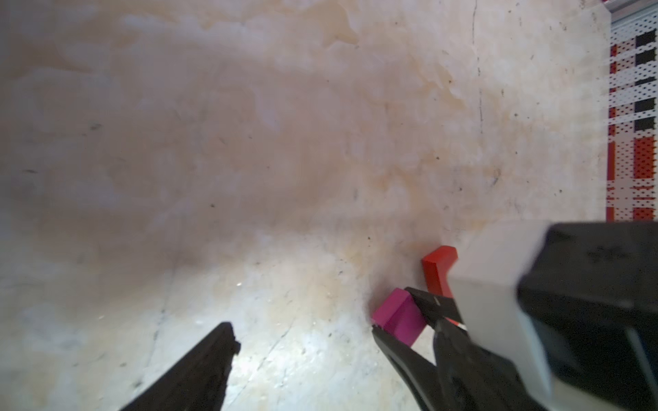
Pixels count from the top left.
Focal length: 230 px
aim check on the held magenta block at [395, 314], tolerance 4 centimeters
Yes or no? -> no
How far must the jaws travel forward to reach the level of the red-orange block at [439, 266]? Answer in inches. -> 3.3 inches
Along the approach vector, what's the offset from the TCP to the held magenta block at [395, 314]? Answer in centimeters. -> 4.9 centimeters
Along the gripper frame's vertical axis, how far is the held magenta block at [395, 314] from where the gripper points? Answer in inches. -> down 2.0 inches
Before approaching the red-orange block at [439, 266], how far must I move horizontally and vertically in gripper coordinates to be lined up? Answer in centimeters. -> right 8.8 centimeters; down 4.0 centimeters
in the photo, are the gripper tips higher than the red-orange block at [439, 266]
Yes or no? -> no
